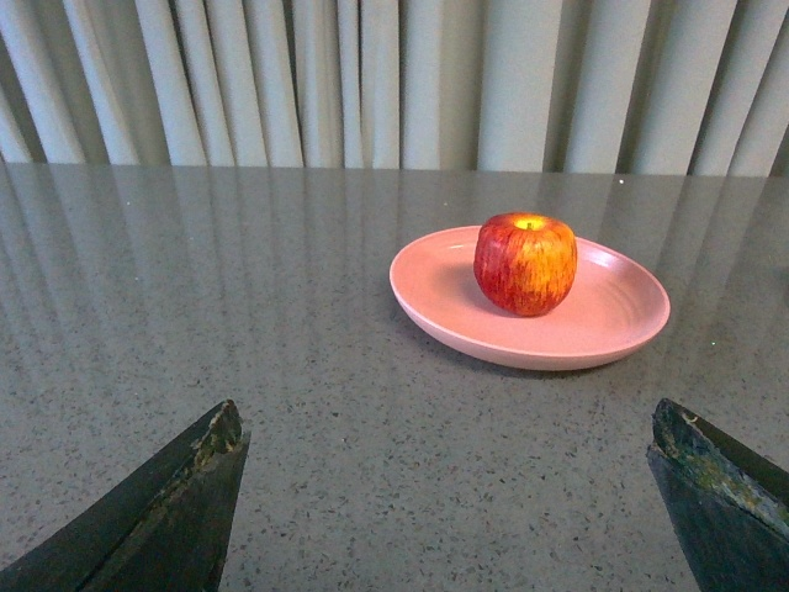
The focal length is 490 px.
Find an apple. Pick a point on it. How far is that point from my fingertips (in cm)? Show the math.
Where the fingertips would meet: at (437, 406), depth: about 10.2 cm
Apple: at (527, 252), depth: about 31.7 cm
Ahead = object depth - fingertip depth = 31.7 - 10.2 = 21.5 cm
Right of the fingertips: about 7.6 cm
Down from the fingertips: about -5.4 cm
Distance = sqrt(ahead^2 + right^2 + down^2) = sqrt(21.5^2 + 7.6^2 + (-5.4)^2) = 23.4 cm
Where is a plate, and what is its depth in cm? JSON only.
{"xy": [614, 308], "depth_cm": 35.6}
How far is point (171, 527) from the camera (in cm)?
7.3
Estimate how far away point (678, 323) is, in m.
0.360
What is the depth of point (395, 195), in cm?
61.2
